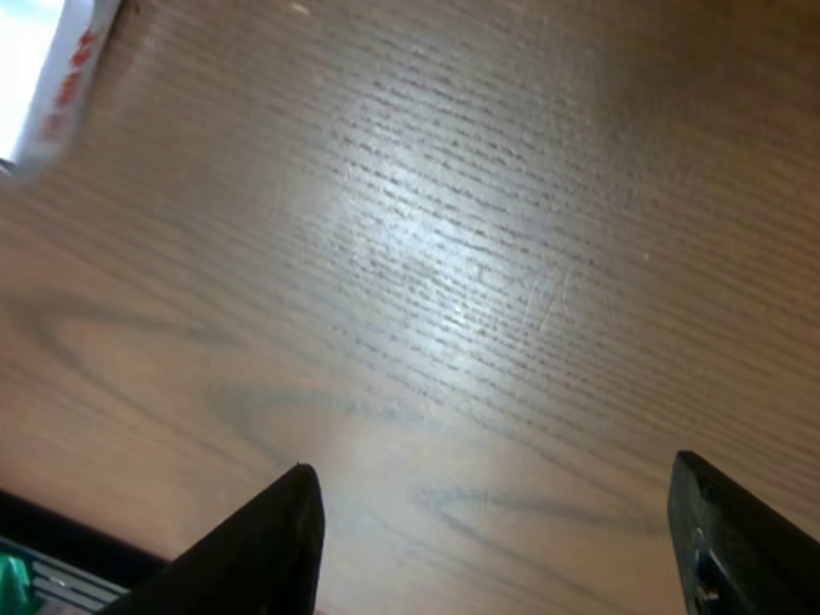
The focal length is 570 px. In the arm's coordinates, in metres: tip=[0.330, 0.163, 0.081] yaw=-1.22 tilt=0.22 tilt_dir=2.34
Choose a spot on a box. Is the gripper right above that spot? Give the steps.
Box: pixel (19, 39)
Going straight down, the gripper lands at: (545, 267)
Offset right in the picture ≈ -0.136 m
Offset up in the picture ≈ 0.064 m
Picture right, in the arm's axes = (cos(yaw), sin(yaw)) = (cos(-1.22), sin(-1.22)) = (0.344, -0.939)
Picture up, in the arm's axes = (-sin(yaw), cos(yaw)) = (0.939, 0.344)
Move = offset right × picture right + offset up × picture up = -0.136 × (0.344, -0.939) + 0.064 × (0.939, 0.344) = (0.013, 0.150) m
Goal = tip + move = (0.330, 0.163) + (0.013, 0.150) = (0.343, 0.313) m
Distance to move = √(0.013² + 0.150²) = 0.151 m
Lined up (within 0.02 m)? 0.151 ≥ 0.02, so no
